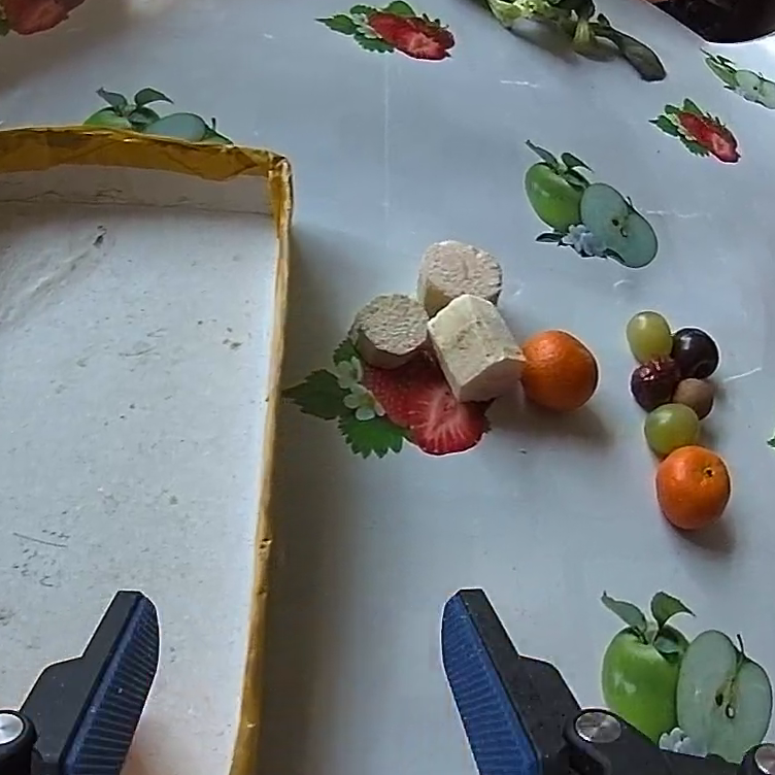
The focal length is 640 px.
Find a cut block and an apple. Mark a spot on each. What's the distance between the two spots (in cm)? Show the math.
Cut block: pixel (481, 362), depth ≈ 24.3 cm
Apple: pixel (721, 706), depth ≈ 20.0 cm
Offset in the image plane ≈ 17.1 cm
Depth offset = 24.3 - 20.0 = 4.3 cm
Distance = sqrt(offset in the image plane^2 + depth offset^2) = sqrt(17.1^2 + 4.3^2) = 17.6 cm
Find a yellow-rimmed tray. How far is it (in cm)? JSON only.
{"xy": [29, 394], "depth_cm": 24.6}
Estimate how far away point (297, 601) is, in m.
0.22
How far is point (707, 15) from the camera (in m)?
1.95
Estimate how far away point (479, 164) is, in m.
0.33
